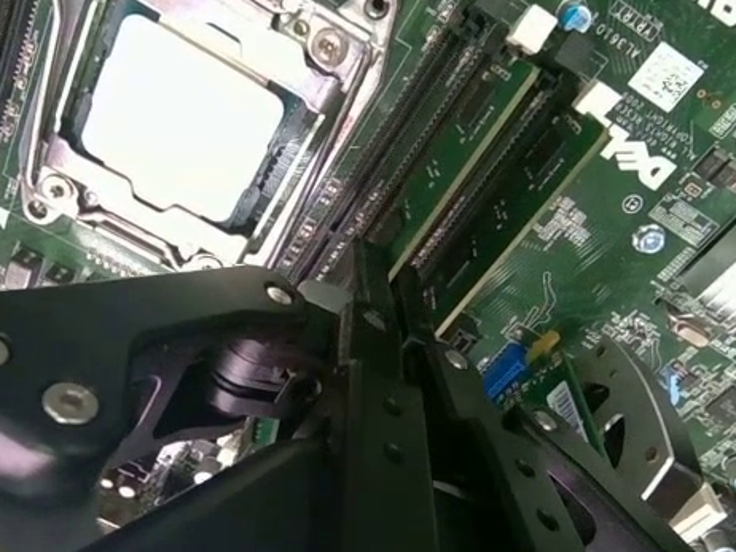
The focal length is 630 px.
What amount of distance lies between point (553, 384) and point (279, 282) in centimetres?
8.4

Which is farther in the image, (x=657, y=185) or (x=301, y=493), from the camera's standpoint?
(x=657, y=185)

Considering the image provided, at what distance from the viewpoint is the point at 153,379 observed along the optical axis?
0.097 metres

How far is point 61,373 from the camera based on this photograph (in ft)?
0.241

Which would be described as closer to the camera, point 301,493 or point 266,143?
point 301,493

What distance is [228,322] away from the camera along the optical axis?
0.337ft

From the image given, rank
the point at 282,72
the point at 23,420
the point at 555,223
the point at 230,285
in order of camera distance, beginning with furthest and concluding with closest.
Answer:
the point at 555,223
the point at 282,72
the point at 230,285
the point at 23,420

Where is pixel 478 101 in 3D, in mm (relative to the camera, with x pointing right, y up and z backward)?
(26, 42, -154)

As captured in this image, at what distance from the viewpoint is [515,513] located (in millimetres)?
84

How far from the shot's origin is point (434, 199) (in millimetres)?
156

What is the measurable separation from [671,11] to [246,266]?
0.365ft

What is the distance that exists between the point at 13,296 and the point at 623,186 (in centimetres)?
14.5

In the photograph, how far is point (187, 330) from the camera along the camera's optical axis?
0.095m

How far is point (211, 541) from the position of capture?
0.218 feet

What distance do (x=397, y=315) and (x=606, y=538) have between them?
6.3 centimetres

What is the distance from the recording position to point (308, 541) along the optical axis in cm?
7.2

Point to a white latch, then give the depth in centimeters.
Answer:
(534, 32), 13.4 centimeters

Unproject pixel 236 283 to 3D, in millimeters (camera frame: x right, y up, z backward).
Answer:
(-24, -2, -113)
